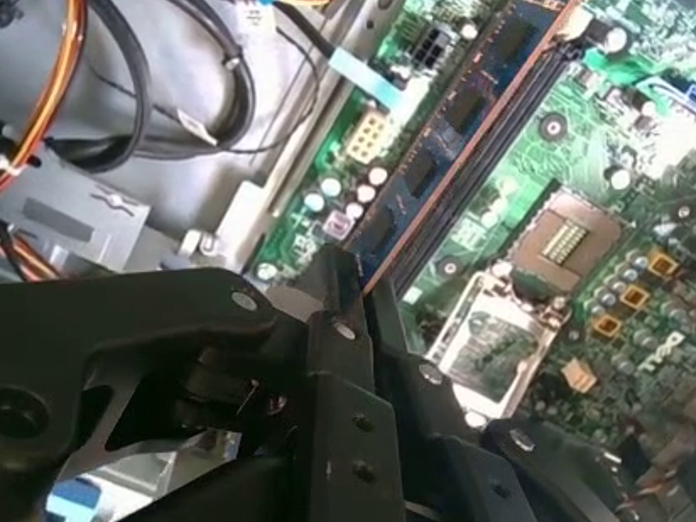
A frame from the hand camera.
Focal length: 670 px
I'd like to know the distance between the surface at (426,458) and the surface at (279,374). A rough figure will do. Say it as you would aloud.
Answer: twenty-six millimetres
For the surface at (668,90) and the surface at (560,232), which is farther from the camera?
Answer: the surface at (560,232)
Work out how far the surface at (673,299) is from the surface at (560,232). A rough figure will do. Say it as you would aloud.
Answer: seventy millimetres
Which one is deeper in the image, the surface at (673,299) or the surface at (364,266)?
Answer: the surface at (673,299)
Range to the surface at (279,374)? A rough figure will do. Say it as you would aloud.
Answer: one hundred five millimetres
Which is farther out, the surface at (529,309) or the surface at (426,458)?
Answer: the surface at (529,309)
